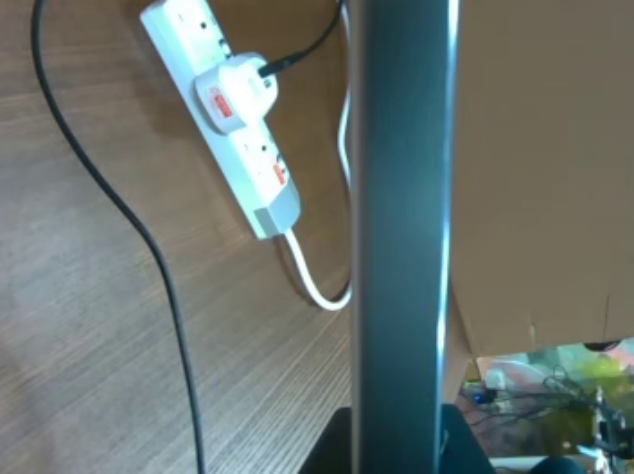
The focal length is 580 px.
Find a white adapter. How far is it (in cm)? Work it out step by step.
Pixel: (228, 96)
Edges: (200, 128), (276, 88)
Span in the image = √((276 − 200)² + (128 − 88)²) = 86 px
Actual span ≈ 6.8 cm
Depth = focal length × actual span ÷ span in the image = 580 × 6.8 ÷ 86 = 45.9 cm
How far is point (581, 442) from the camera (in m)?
2.222
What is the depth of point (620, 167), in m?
0.806
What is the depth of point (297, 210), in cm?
53.1
